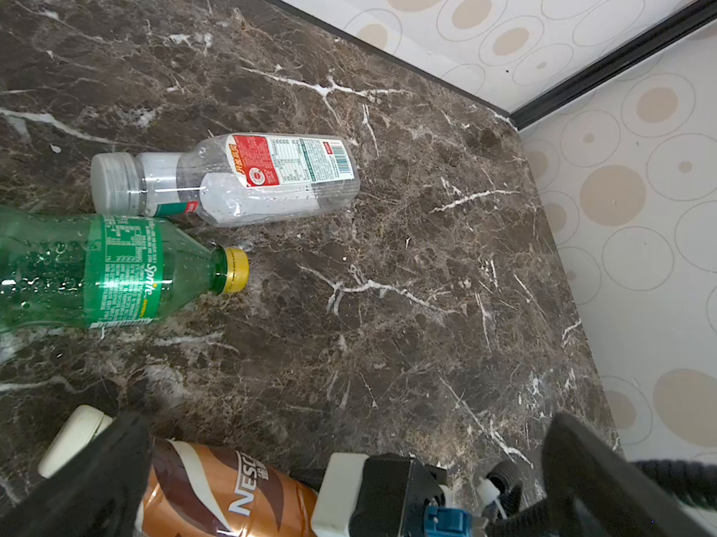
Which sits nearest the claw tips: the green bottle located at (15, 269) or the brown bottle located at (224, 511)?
The brown bottle

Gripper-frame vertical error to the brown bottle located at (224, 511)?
Down: 13.8 cm

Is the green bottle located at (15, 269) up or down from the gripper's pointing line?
Down

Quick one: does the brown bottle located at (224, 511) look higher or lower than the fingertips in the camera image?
Lower

